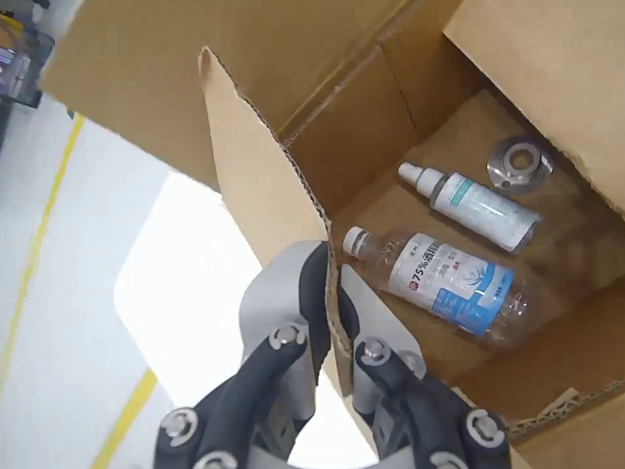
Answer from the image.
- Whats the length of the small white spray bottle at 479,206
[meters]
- Estimated 0.134 meters.
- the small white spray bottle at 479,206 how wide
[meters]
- About 0.037 meters.
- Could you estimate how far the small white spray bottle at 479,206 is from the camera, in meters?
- 0.261 meters from the camera.
